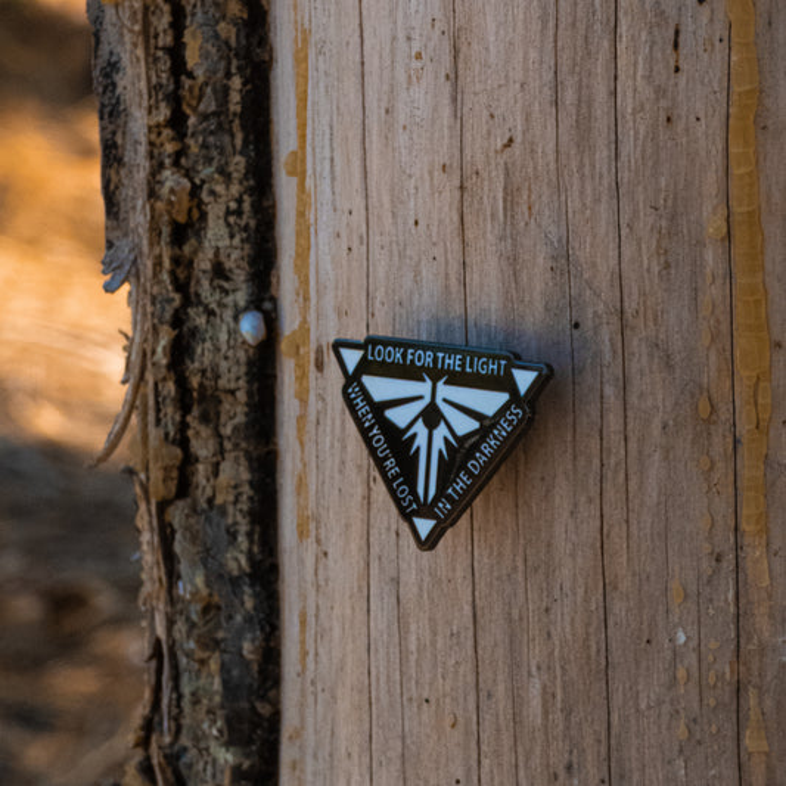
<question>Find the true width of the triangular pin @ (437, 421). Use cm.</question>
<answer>2.8 cm</answer>
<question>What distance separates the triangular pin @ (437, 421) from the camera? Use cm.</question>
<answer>20.1 cm</answer>
